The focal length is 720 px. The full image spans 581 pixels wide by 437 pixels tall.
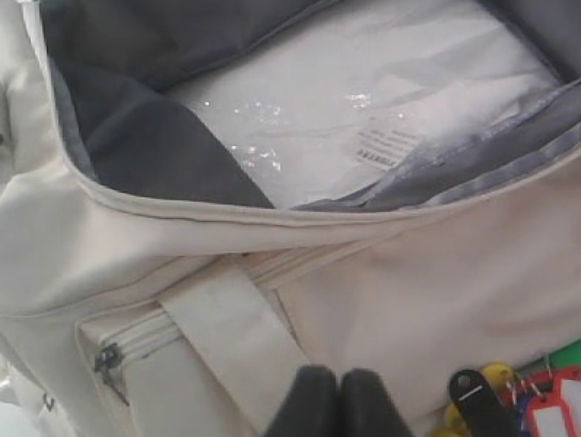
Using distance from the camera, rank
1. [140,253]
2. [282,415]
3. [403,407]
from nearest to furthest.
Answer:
[282,415], [140,253], [403,407]

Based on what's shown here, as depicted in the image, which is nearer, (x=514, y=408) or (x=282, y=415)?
(x=282, y=415)

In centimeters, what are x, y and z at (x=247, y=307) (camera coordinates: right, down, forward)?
(-1.9, 4.0, 32.4)

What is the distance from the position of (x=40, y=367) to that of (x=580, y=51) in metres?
0.311

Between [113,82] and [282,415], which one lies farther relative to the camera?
[113,82]

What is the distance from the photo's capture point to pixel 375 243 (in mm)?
345

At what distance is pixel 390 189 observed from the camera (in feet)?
1.107

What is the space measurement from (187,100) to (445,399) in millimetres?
252

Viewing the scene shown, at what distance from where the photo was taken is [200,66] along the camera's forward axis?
1.591ft

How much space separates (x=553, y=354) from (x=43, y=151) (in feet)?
0.936

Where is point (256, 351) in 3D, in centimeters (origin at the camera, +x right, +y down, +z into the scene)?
(-1.5, 6.0, 32.5)

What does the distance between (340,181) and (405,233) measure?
7.7 centimetres

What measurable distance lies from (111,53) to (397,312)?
0.249 meters

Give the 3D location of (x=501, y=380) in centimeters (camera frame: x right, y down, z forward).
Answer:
(11.2, 8.6, 37.5)

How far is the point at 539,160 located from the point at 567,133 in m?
0.018

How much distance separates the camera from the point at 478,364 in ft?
1.239

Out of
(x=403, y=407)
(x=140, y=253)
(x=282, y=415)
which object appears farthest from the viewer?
(x=403, y=407)

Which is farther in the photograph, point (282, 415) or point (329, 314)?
point (329, 314)

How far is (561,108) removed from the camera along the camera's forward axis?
329 mm

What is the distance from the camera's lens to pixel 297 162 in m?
0.430

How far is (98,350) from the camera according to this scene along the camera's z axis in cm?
32.3

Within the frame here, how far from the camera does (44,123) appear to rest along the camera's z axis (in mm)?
376

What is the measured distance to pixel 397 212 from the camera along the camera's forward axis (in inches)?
12.38
